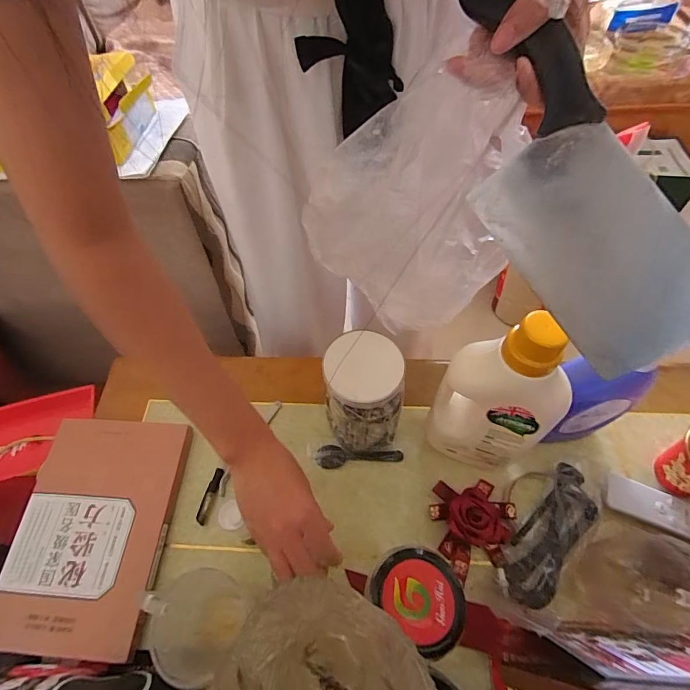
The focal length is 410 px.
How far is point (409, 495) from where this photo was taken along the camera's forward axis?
487mm

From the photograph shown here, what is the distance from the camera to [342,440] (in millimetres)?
504

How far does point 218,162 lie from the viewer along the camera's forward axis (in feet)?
1.394

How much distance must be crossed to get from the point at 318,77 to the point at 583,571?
521mm

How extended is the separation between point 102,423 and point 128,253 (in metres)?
0.330

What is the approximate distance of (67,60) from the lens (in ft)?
0.683

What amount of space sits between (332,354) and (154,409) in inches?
11.29

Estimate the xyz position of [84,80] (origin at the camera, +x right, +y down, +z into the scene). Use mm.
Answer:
(-149, -152, 219)

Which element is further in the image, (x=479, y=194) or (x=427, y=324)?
(x=427, y=324)

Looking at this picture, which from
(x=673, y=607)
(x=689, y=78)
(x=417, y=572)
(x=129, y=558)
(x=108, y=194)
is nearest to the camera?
(x=108, y=194)

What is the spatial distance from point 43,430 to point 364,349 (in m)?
0.530

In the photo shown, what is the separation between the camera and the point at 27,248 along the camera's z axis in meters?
0.644

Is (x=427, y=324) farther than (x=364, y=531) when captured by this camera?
No

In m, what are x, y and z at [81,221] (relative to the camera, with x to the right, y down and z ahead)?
(-0.174, -0.082, 0.257)

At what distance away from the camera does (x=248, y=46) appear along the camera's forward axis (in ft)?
1.102

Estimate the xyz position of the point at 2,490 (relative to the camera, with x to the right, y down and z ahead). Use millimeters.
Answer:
(-506, 214, 586)

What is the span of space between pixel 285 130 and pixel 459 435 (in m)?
0.357

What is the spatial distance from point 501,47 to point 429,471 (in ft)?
1.366

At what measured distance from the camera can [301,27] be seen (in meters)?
0.318

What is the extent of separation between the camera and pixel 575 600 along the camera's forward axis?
0.430 m

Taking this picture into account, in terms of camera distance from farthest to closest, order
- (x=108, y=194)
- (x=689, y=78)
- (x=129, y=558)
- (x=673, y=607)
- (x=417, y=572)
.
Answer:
(x=689, y=78) > (x=129, y=558) > (x=673, y=607) > (x=417, y=572) > (x=108, y=194)

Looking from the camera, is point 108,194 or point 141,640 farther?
point 141,640

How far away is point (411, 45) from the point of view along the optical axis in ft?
1.143
